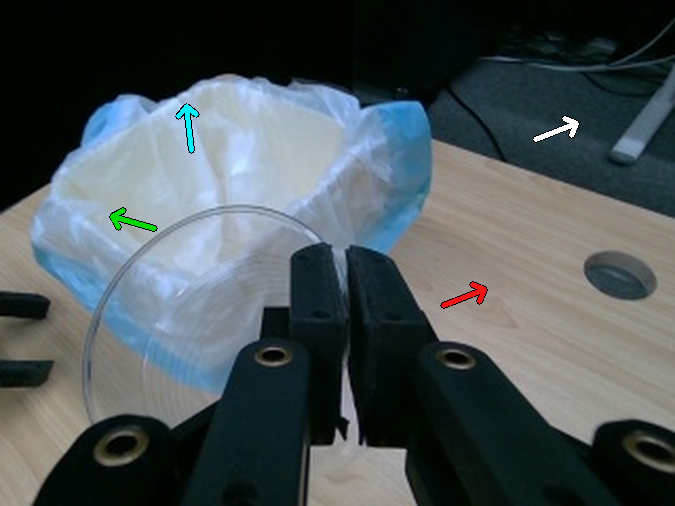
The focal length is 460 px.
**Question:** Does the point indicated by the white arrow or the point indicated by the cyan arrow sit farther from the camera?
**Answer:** point indicated by the white arrow

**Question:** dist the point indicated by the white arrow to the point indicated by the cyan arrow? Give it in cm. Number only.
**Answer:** 156.1

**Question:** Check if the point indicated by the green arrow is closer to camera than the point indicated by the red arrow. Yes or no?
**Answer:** Yes.

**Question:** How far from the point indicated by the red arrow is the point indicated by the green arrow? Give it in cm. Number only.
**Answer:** 28.2

